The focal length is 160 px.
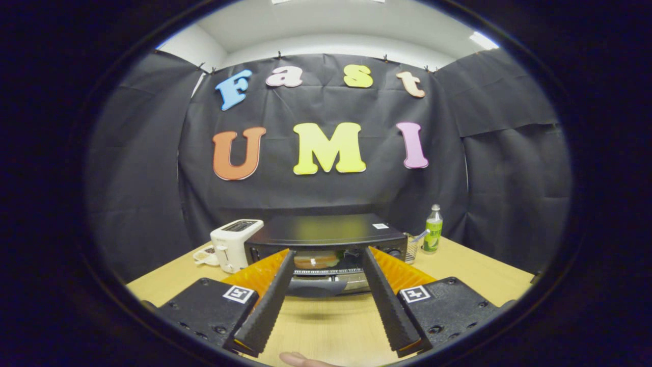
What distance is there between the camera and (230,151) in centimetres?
70.8

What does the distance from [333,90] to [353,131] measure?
332 mm

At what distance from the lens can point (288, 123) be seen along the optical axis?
767mm

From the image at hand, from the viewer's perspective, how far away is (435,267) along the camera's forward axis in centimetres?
36.2

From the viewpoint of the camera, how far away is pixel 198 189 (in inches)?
25.64

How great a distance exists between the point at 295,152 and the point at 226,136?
410 mm

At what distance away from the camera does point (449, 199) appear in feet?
2.591

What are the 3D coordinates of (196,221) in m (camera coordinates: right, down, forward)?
(-0.728, 0.225, 0.643)

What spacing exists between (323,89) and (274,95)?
289 mm

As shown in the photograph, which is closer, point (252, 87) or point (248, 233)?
point (248, 233)

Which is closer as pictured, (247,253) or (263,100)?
(247,253)

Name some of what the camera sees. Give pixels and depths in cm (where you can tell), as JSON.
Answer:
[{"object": "white toaster", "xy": [234, 244], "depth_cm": 36.5}, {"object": "wooden desk", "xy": [473, 269]}, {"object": "black toaster oven", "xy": [326, 232], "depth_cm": 35.1}, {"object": "green bottle", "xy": [433, 230], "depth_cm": 44.7}]

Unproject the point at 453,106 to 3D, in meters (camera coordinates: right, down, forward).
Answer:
(0.894, -0.663, 0.789)

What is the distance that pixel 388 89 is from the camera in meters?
0.839

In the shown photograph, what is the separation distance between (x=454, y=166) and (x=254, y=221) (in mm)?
1115

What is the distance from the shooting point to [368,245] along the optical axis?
0.282 metres

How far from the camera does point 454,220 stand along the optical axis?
2.583 feet

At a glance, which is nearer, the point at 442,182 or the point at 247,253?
the point at 247,253
